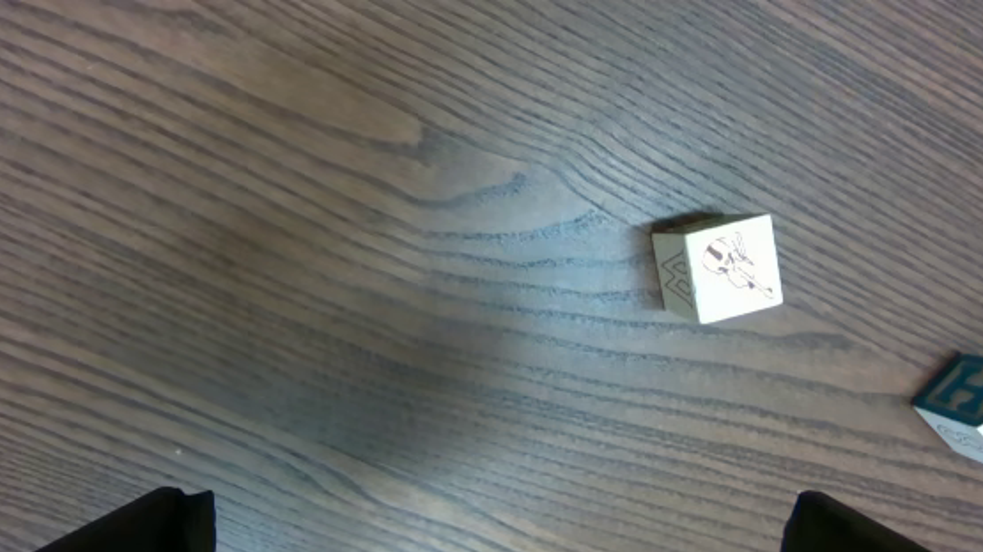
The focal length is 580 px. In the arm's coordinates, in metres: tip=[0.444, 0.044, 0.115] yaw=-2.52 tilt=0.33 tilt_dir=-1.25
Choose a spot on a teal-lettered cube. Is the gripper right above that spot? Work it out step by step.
Teal-lettered cube: pixel (976, 404)
Where the gripper would land: (441, 365)
Gap right in the picture ≈ 0.201 m
Gap up in the picture ≈ -0.013 m
Picture right, in the arm's axes = (cos(yaw), sin(yaw)) = (cos(-2.52), sin(-2.52)) = (-0.813, -0.582)
Picture up, in the arm's axes = (-sin(yaw), cos(yaw)) = (0.582, -0.813)
Move = gap right × picture right + gap up × picture up = 0.201 × (-0.813, -0.582) + (-0.013) × (0.582, -0.813) = (-0.171, -0.106) m
New position = tip + move = (0.444, 0.044) + (-0.171, -0.106) = (0.273, -0.062) m
Distance to move = √((-0.171)² + (-0.106)²) = 0.201 m
Lined up (within 0.02 m)? 0.201 ≥ 0.02, so no
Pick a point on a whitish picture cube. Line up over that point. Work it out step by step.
Whitish picture cube: pixel (716, 255)
Where the gripper would land: (441, 365)
Gap right in the picture ≈ 0.088 m
Gap up in the picture ≈ 0.043 m
Picture right, in the arm's axes = (cos(yaw), sin(yaw)) = (cos(-2.52), sin(-2.52)) = (-0.813, -0.582)
Picture up, in the arm's axes = (-sin(yaw), cos(yaw)) = (0.582, -0.813)
Move = gap right × picture right + gap up × picture up = 0.088 × (-0.813, -0.582) + 0.043 × (0.582, -0.813) = (-0.047, -0.086) m
New position = tip + move = (0.444, 0.044) + (-0.047, -0.086) = (0.397, -0.042) m
Distance to move = √((-0.047)² + (-0.086)²) = 0.098 m
Lined up before moving (within 0.02 m)? 0.098 ≥ 0.02, so no
